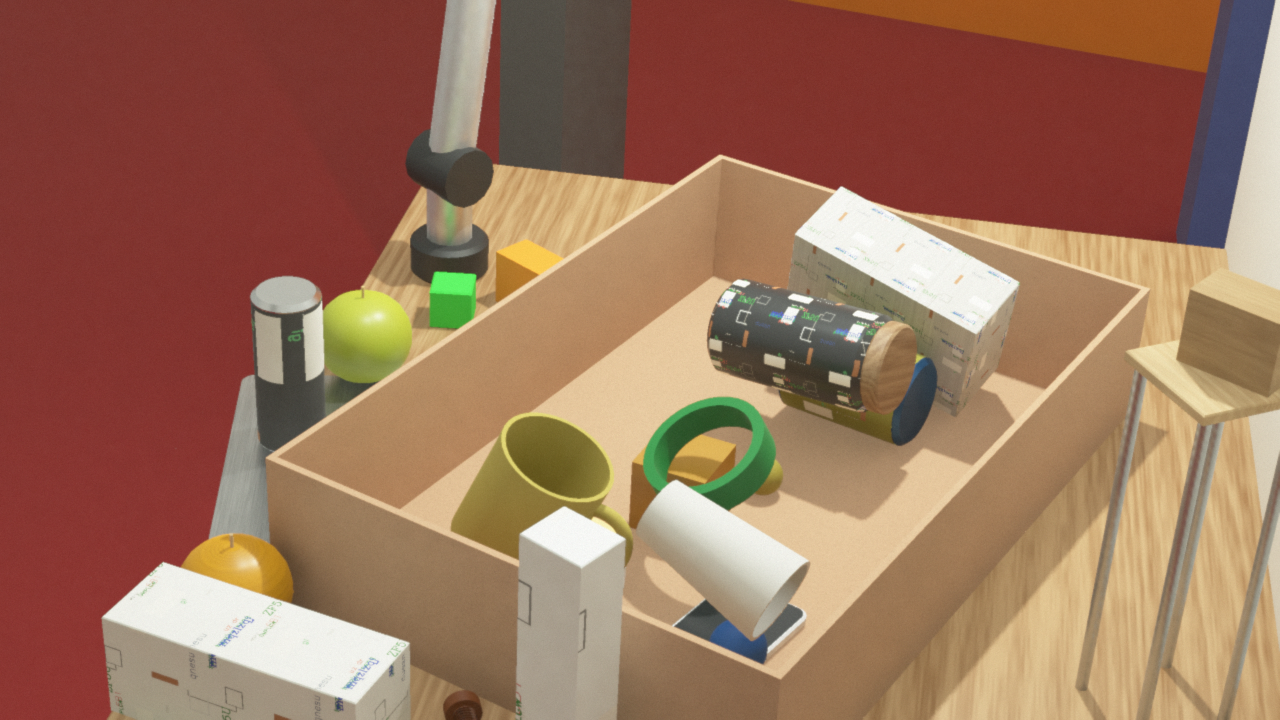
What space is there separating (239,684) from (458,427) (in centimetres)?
35.9

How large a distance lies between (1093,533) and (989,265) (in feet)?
0.869

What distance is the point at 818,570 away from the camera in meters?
1.587

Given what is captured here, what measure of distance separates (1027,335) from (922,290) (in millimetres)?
144

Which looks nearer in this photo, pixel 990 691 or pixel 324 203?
pixel 990 691

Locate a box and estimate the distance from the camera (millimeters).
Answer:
(245, 657), 1355 millimeters

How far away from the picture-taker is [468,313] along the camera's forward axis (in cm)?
186.0

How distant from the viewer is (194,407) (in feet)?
10.568

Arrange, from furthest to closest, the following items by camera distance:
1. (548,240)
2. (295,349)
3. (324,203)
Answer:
(324,203) → (548,240) → (295,349)

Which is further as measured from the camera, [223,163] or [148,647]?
[223,163]

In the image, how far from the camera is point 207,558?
1455 mm

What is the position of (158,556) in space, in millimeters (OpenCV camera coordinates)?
(-642, 262, 2901)

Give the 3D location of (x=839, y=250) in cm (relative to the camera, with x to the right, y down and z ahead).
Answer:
(15.9, -8.7, 173.5)

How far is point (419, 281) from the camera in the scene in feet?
6.360

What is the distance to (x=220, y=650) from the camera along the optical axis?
4.463ft

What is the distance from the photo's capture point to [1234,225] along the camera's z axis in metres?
2.029

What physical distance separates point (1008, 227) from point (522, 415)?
2.502 ft

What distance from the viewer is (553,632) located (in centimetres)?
128.2
